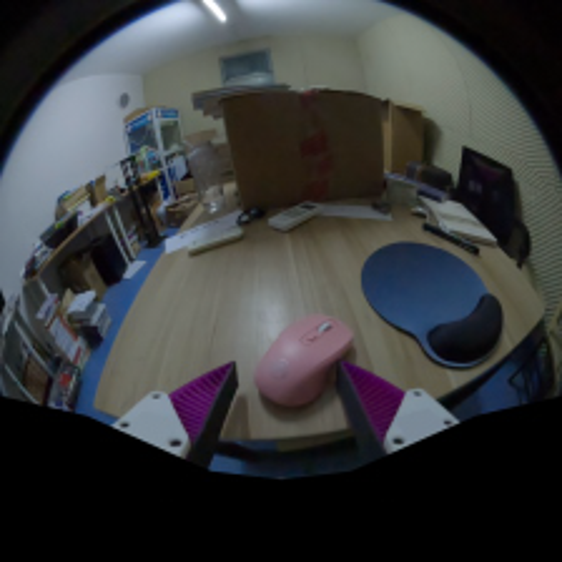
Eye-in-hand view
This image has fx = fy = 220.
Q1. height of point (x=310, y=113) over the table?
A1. Its height is 24.4cm.

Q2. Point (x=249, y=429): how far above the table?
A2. It's 0.0cm up.

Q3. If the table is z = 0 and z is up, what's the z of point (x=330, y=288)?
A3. Its height is 0.0cm.

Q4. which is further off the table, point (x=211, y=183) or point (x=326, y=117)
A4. It's point (x=326, y=117).

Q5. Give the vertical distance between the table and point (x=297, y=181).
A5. Its height is 6.6cm.

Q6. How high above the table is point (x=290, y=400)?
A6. Its height is 2.0cm.

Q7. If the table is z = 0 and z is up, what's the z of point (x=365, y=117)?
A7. Its height is 23.8cm.

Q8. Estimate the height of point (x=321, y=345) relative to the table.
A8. Its height is 3.6cm.

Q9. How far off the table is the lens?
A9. It's 19.9cm up.

